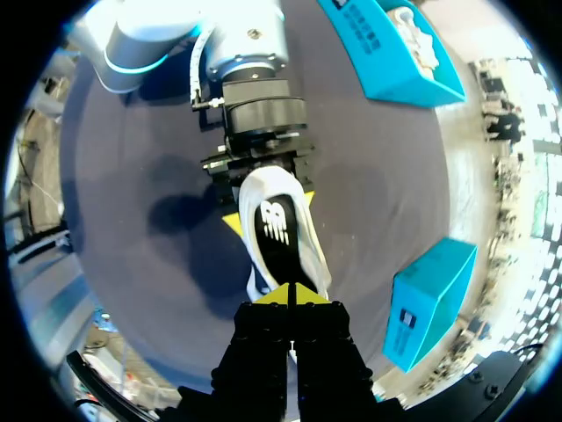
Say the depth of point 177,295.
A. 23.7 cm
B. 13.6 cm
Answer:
A.
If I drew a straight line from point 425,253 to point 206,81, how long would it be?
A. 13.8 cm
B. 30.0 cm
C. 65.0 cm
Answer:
C.
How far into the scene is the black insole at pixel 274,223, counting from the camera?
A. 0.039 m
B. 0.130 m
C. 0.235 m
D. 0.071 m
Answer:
C.
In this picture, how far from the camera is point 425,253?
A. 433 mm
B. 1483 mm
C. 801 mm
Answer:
A.
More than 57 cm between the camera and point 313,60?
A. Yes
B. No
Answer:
B.
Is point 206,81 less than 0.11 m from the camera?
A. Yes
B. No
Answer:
B.
